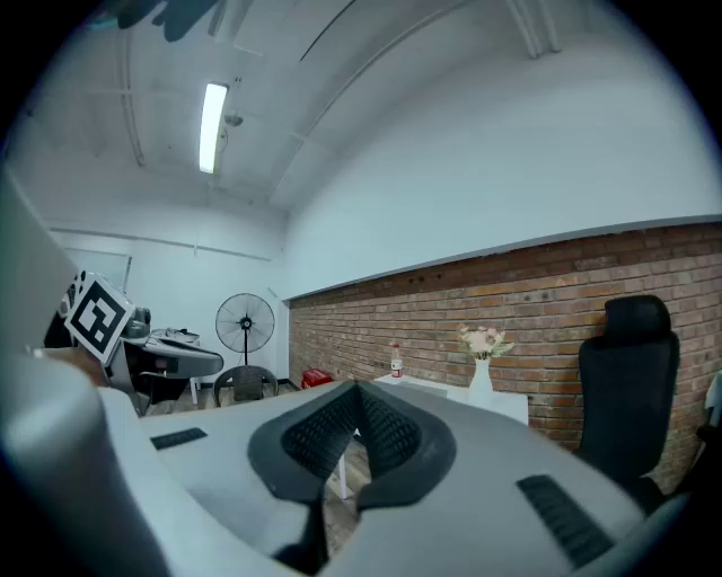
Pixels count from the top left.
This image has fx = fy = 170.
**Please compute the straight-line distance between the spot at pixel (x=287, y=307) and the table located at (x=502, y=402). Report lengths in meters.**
Best guess: 2.863 meters.

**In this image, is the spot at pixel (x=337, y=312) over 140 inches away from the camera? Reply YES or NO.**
NO

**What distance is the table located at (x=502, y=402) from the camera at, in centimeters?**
Roughly 50.8 centimeters from the viewpoint.

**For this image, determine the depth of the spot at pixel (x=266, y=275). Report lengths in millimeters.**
The depth is 2619 millimeters.

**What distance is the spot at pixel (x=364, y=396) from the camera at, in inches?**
The camera is 3.9 inches from the spot at pixel (x=364, y=396).

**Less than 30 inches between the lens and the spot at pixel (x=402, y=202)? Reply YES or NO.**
NO

